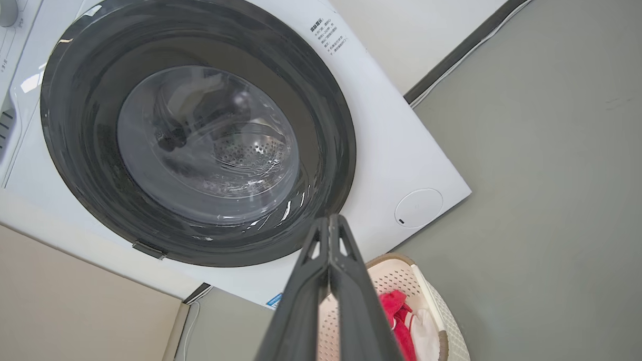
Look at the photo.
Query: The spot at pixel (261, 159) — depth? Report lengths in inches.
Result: Roughly 21.4 inches.
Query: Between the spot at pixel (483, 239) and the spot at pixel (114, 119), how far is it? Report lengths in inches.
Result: Roughly 28.8 inches.
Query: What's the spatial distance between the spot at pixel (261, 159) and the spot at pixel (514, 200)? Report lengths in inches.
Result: Roughly 21.5 inches.
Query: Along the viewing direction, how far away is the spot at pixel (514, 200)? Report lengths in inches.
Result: Roughly 21.2 inches.
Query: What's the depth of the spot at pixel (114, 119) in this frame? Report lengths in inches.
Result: Roughly 17.0 inches.
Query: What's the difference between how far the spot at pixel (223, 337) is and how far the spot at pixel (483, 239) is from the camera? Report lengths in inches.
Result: Roughly 23.0 inches.
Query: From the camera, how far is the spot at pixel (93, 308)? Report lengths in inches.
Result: Roughly 51.7 inches.
